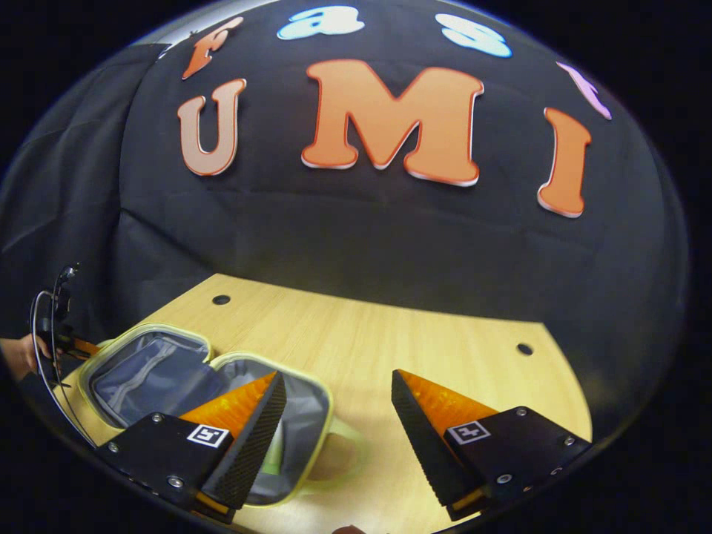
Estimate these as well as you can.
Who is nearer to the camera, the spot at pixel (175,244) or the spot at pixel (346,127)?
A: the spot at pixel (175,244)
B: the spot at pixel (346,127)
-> B
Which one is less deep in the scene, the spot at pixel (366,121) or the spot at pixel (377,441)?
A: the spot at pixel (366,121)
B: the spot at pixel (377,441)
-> B
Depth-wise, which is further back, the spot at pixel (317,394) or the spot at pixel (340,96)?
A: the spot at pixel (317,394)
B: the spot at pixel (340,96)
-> B
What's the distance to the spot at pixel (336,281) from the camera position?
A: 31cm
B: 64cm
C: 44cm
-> B
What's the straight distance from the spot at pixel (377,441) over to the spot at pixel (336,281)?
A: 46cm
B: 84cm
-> A
